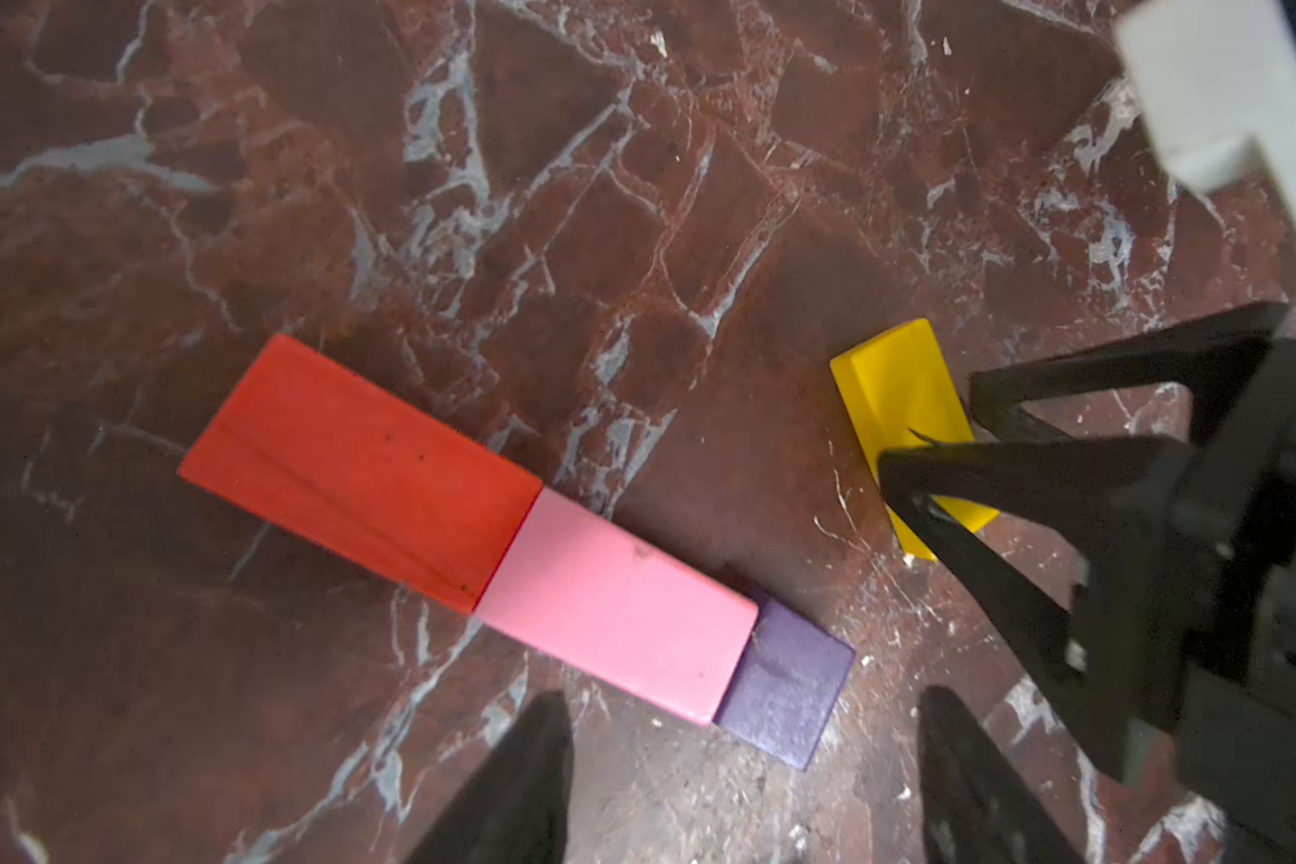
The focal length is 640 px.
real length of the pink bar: 0.059 meters
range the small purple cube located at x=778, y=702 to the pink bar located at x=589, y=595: 0.054 meters
